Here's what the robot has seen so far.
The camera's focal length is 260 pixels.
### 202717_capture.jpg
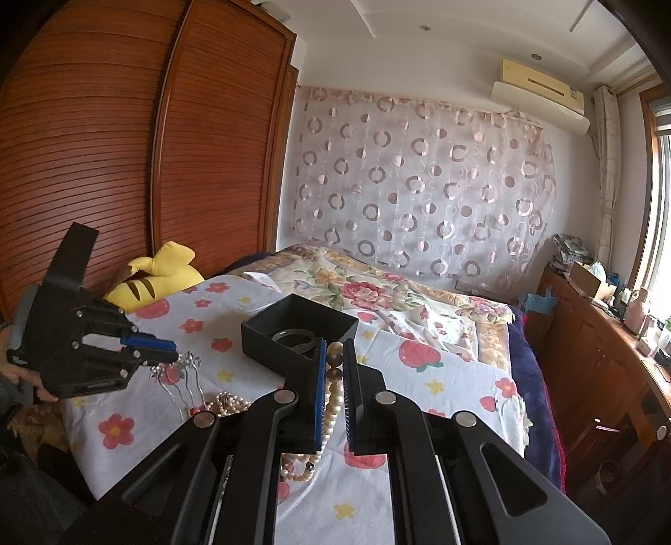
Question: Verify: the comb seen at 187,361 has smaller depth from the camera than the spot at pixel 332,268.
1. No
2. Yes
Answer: 2.

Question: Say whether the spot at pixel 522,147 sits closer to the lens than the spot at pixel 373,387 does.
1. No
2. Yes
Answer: 1.

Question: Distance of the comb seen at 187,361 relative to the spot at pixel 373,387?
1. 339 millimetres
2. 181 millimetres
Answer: 1.

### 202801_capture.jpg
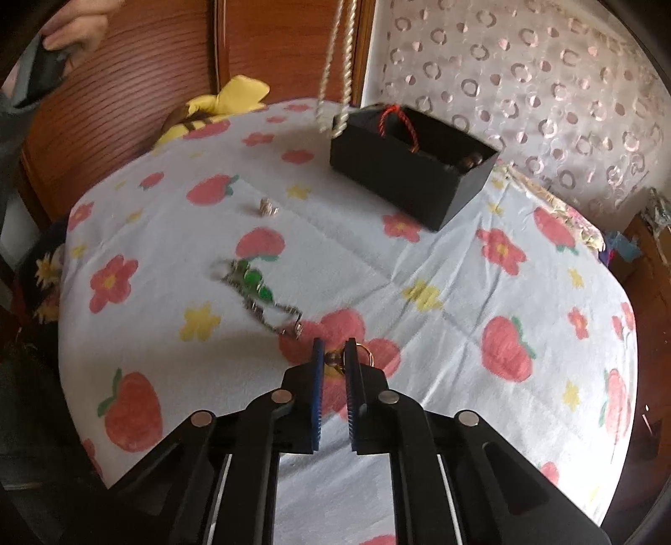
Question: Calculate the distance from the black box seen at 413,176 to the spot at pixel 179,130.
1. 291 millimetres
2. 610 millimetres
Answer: 2.

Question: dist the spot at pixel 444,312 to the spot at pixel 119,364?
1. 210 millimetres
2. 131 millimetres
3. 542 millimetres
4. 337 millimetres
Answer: 1.

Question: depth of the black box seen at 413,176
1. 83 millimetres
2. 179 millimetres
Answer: 2.

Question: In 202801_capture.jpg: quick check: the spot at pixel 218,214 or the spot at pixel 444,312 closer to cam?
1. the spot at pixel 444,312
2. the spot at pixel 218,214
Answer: 1.

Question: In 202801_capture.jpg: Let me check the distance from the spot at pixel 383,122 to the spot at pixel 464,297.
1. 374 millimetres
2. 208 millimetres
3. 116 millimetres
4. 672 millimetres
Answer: 2.

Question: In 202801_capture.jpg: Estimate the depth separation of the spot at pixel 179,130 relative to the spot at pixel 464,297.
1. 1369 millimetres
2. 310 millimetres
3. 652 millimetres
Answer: 2.

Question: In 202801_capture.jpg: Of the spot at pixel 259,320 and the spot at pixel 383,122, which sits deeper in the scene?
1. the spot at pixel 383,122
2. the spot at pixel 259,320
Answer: 1.

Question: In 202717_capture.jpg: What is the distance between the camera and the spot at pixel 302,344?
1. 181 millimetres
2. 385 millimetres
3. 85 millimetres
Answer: 2.

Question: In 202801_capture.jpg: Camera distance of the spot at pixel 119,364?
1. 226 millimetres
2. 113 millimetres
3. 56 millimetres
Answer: 2.

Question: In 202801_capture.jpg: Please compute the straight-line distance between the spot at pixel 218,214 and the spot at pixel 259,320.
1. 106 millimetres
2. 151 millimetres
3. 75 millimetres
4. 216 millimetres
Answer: 1.

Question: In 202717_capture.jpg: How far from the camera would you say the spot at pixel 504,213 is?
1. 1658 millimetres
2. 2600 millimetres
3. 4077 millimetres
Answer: 1.

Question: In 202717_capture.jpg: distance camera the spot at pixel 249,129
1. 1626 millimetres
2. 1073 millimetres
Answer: 2.

